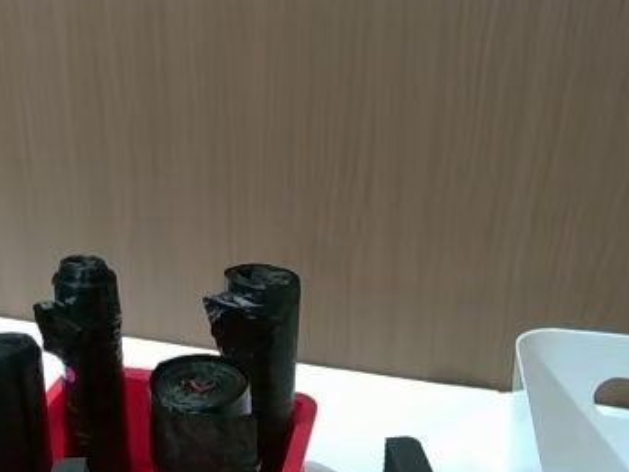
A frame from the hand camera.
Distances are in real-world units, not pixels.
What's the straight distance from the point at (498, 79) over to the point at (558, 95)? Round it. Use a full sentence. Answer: Between the point at (498, 79) and the point at (558, 95), the distance is 4 cm.
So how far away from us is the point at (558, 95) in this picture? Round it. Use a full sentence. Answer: The point at (558, 95) sits 54 cm from the camera.
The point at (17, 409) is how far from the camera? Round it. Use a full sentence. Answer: The scene depth at the point at (17, 409) is 33 cm.
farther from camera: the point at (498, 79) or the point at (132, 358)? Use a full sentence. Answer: Ranking the point at (498, 79) and the point at (132, 358) by depth, the farther comes out as the point at (132, 358).
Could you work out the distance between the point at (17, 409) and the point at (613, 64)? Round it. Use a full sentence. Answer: The direct distance between the point at (17, 409) and the point at (613, 64) works out to 45 cm.
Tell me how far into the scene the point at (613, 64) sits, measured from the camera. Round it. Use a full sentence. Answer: The photo places the point at (613, 64) at a depth of 53 cm.
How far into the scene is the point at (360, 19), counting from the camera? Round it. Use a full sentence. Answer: From the lens, the point at (360, 19) is about 55 cm away.
